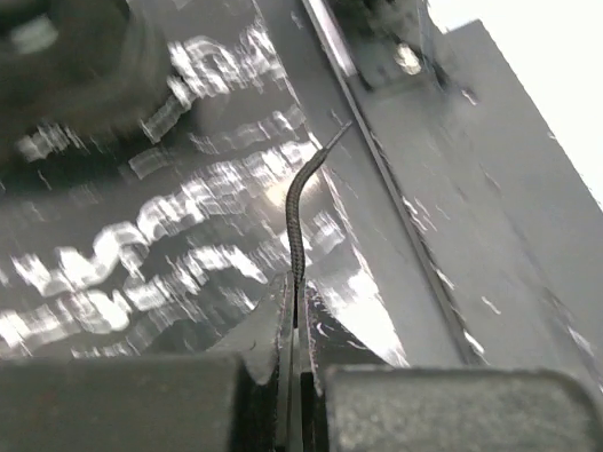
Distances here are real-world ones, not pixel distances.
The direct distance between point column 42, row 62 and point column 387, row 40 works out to 0.246 m.
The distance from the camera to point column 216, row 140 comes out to 0.350 m.
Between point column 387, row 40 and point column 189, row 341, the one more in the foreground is point column 189, row 341.
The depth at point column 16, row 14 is 0.286 m.
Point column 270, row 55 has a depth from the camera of 0.370 m.
